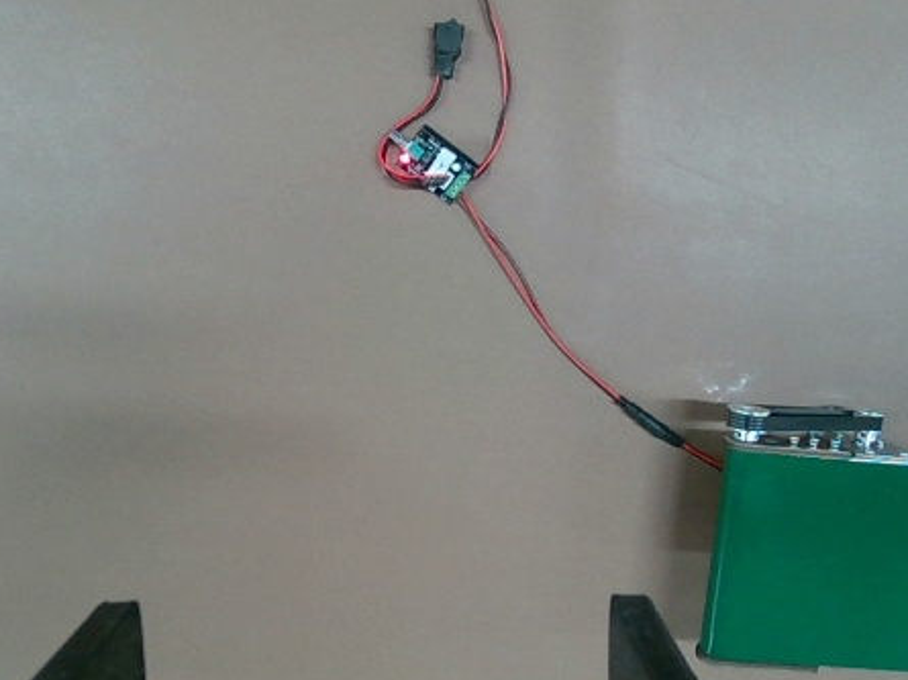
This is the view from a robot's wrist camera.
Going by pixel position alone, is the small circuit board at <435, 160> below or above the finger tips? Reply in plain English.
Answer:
The small circuit board at <435, 160> appears above the finger tips in the photo.
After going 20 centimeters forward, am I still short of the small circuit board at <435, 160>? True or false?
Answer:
True
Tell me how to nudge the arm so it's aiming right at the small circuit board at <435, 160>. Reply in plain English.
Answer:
Move the gripper 1.3 centimeters right and 13.7 centimeters up.
